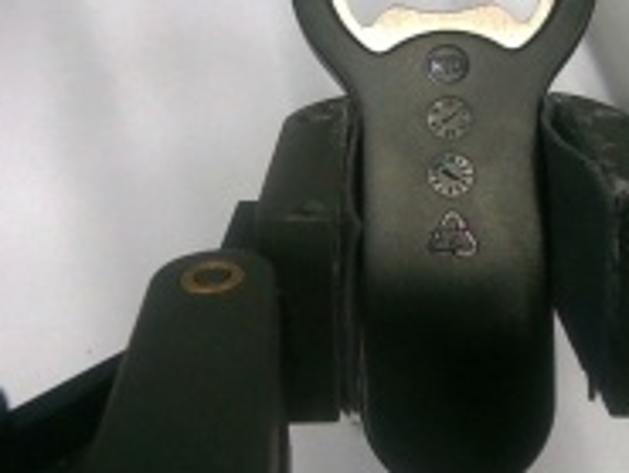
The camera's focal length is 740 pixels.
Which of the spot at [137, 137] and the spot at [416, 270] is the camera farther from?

spot at [137, 137]

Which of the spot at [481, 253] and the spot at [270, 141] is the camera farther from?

spot at [270, 141]

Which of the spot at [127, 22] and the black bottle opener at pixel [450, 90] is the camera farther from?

spot at [127, 22]

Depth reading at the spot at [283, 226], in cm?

7.7

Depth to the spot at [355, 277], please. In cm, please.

8.8

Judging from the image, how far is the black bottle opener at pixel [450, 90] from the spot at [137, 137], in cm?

10.0

